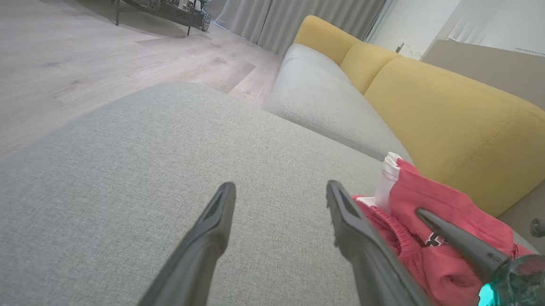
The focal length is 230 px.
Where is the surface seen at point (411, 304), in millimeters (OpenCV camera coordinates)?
(33, 36, 53)

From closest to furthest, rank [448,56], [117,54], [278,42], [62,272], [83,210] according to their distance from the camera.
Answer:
[62,272]
[83,210]
[117,54]
[448,56]
[278,42]

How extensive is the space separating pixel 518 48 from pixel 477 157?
1134 millimetres

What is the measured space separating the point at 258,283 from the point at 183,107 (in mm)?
300

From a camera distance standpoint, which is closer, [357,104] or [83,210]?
[83,210]

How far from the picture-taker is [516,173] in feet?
2.13

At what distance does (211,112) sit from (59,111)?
0.75m

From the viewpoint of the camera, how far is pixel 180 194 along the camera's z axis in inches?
9.54

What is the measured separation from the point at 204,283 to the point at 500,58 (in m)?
1.55

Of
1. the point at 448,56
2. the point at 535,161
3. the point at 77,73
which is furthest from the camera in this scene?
the point at 448,56

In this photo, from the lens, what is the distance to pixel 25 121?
2.328 feet

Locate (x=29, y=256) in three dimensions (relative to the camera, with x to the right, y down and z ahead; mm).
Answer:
(-175, 75, 160)

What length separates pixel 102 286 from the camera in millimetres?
163

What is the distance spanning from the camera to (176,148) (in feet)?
0.97

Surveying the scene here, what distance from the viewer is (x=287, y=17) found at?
297.9 centimetres

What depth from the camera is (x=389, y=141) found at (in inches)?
32.25

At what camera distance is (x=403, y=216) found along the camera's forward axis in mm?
226

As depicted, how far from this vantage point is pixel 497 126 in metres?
0.63

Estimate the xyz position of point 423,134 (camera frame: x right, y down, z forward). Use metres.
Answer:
(0.581, -0.072, 0.868)

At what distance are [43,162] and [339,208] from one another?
285mm

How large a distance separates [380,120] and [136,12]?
2.17 meters

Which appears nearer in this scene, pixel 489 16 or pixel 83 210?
pixel 83 210

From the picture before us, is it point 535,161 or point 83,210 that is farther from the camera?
point 535,161
